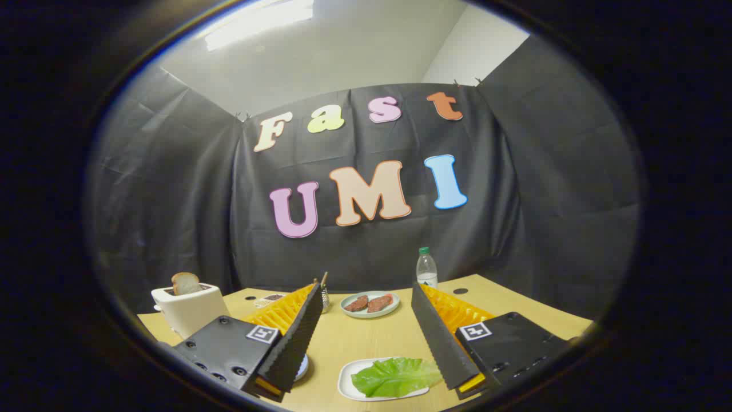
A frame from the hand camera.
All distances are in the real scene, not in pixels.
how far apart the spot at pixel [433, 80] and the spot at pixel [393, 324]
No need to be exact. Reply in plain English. The estimated distance from the spot at pixel [393, 324] to the spot at pixel [433, 80] is 201cm.
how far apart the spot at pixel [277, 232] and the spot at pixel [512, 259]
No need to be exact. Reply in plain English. The estimated distance from the spot at pixel [512, 259] to the spot at pixel [277, 232] is 127cm.
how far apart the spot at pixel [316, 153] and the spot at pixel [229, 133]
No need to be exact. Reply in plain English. The estimated distance from the spot at pixel [229, 133] to the spot at pixel [316, 153] is 76cm.
